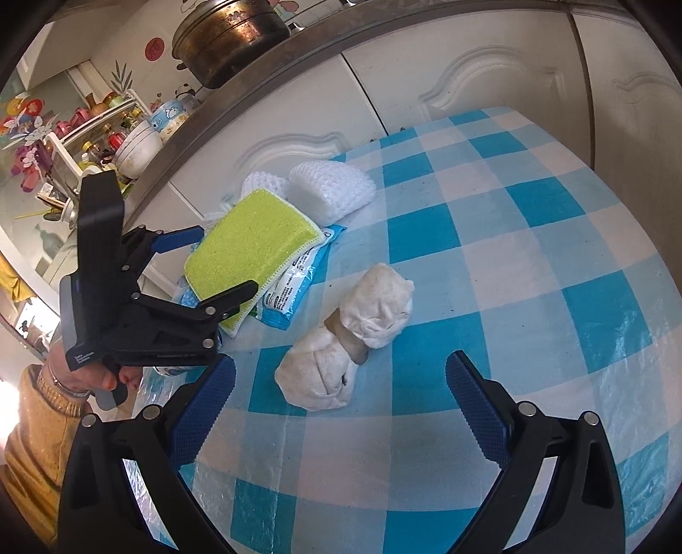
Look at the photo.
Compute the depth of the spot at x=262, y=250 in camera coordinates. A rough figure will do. The depth is 22 cm.
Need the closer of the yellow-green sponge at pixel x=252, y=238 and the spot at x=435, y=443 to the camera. The spot at x=435, y=443 is closer to the camera.
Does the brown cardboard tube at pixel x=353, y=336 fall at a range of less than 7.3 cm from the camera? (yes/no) no
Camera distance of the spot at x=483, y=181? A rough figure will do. Depth: 20 cm.
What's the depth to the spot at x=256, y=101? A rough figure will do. Somewhere near 32 cm.
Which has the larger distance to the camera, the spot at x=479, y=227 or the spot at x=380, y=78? The spot at x=380, y=78 sits farther back.
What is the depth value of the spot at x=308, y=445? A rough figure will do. 14 cm.
